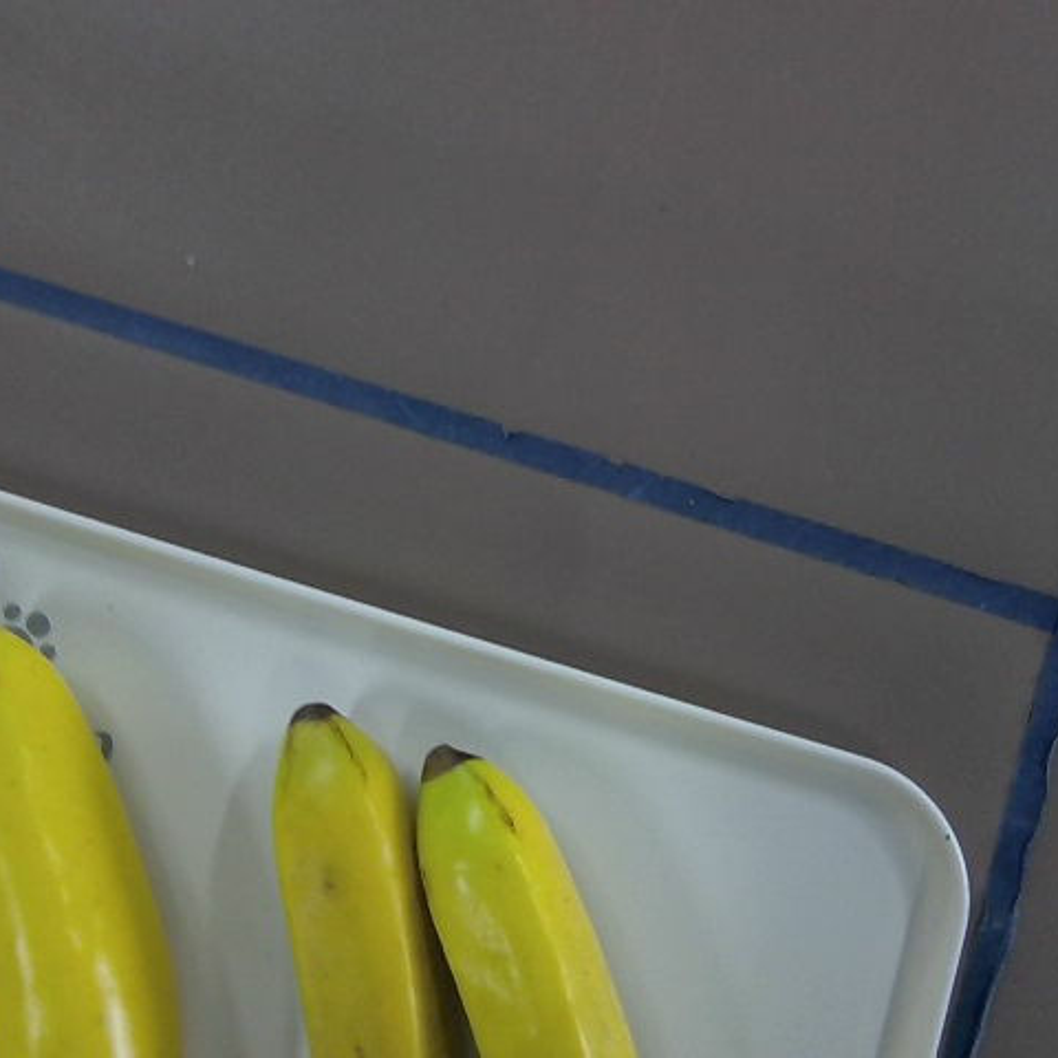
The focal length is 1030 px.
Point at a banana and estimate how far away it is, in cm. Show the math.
Position in the image: (519, 937)
Edges: (440, 935), (575, 887)
Span in pixels = sqrt((575 - 440)^2 + (935 - 887)^2) = 143 px
Actual span ≈ 3.5 cm
Distance from the camera = focal length * actual span / span in pixels = 1030 * 3.5 / 143 = 25.2 cm
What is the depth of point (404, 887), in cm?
25.3
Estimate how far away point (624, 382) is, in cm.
29.9
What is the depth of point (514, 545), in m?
0.29
